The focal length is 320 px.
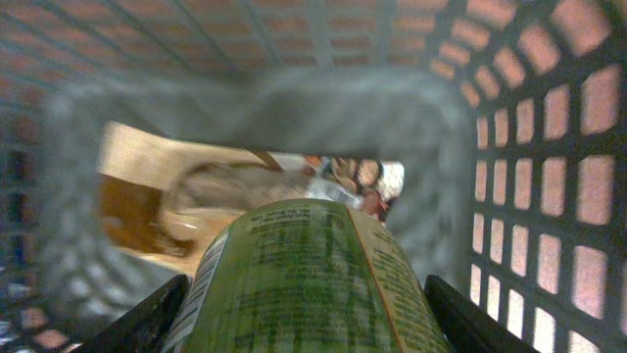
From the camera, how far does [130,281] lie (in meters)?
0.277

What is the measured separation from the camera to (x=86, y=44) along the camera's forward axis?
216 millimetres

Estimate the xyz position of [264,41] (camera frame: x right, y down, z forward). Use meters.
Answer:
(-0.030, -0.086, 0.203)

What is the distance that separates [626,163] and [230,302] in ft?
0.444

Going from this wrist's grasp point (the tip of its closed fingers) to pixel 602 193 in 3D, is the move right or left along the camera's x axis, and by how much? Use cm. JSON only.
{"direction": "right", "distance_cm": 10.9}

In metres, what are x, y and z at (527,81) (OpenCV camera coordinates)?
(0.106, -0.046, 0.154)

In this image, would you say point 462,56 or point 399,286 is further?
point 462,56

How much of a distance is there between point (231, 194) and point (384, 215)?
0.114 m

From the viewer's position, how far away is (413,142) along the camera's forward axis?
238mm

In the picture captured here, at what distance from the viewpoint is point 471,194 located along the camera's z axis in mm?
221

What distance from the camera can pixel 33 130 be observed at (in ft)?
0.890

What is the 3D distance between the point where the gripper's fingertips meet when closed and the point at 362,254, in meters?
0.030

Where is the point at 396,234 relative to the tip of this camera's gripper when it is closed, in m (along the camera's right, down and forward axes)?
(0.066, 0.010, 0.148)

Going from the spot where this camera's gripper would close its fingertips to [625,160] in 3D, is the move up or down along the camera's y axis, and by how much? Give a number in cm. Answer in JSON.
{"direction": "up", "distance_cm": 4.0}

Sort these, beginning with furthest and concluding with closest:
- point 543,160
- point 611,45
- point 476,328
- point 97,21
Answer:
point 97,21 > point 543,160 > point 611,45 > point 476,328

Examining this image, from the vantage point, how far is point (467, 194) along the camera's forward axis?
0.226 meters

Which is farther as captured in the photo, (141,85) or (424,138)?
(141,85)

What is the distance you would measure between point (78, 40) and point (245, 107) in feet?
0.387

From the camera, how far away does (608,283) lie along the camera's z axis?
4.49 inches

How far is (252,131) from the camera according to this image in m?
0.254

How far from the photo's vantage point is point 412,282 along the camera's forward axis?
7.8 cm

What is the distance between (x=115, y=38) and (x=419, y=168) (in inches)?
9.02

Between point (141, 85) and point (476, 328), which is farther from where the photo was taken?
point (141, 85)

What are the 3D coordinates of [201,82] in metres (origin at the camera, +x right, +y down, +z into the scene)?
(-0.088, -0.075, 0.256)

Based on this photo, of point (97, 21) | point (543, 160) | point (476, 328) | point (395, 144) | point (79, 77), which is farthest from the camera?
point (79, 77)

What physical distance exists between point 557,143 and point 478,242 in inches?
3.57

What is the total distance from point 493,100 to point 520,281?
0.103 m
